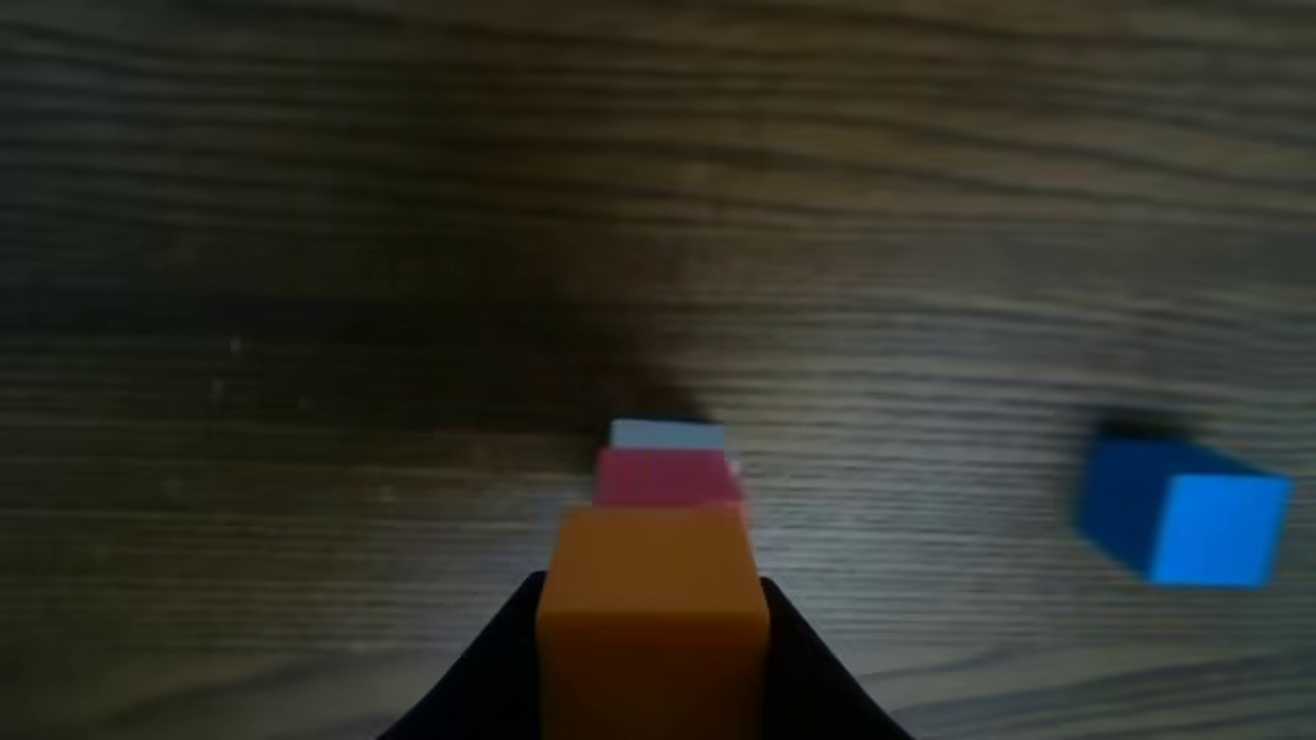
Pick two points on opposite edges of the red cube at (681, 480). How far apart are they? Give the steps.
Physical size ≈ 2.5 cm
Edges: (597, 473), (738, 485)
Apparent size = √((738 − 597)² + (485 − 473)²) = 142 px
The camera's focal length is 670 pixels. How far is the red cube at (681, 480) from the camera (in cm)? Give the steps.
Distance = focal length × physical size ÷ apparent size = 670 × 2.5 ÷ 142 = 11.8 cm
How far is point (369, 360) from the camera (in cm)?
15.6
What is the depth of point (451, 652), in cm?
17.1
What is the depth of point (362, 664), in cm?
17.0
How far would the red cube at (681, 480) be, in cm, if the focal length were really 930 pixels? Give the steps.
Distance = focal length × physical size ÷ apparent size = 930 × 2.5 ÷ 142 = 16.4 cm
